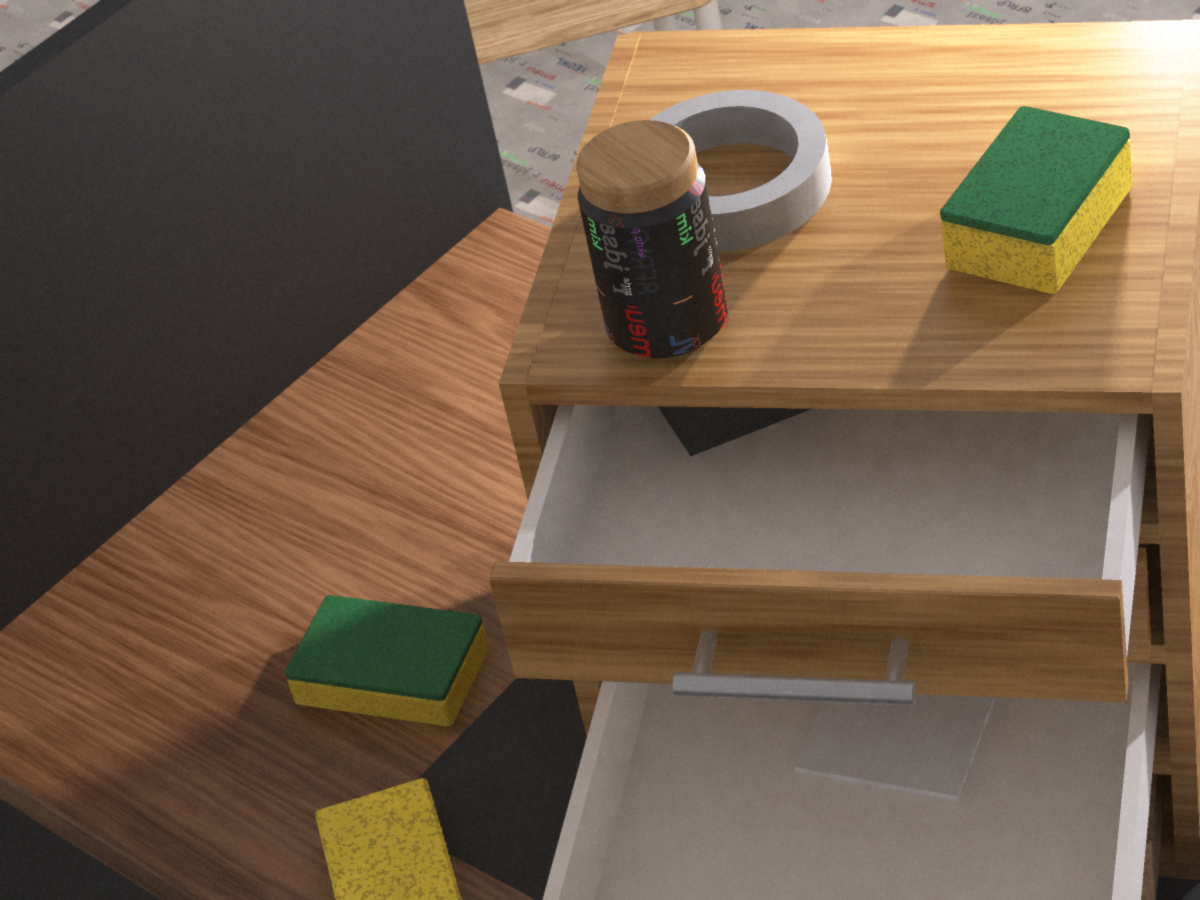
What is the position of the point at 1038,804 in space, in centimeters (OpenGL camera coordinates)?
(22.4, -18.1, -147.5)

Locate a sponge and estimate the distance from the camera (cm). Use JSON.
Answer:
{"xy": [388, 660], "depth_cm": 173.1}

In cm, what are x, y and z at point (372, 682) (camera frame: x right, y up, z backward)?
(-13.6, -13.9, -172.0)

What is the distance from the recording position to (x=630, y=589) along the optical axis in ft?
4.297

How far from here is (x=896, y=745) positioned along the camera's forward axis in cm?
151.5

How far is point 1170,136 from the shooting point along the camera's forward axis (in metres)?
1.457

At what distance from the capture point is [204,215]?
186.4 centimetres

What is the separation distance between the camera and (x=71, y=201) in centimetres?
177.0

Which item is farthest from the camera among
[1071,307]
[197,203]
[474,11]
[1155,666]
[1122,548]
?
[474,11]

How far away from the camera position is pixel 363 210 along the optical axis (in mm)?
1982

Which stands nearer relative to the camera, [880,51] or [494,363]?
[880,51]

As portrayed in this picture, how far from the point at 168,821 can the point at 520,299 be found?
1.609 feet

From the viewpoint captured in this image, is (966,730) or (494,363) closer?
(966,730)

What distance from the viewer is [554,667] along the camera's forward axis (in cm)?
135.8

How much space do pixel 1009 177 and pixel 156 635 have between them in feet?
2.260

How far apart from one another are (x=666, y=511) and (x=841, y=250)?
0.156 m

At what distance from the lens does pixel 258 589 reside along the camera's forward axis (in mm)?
1839

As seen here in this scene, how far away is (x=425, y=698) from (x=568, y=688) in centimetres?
8.7
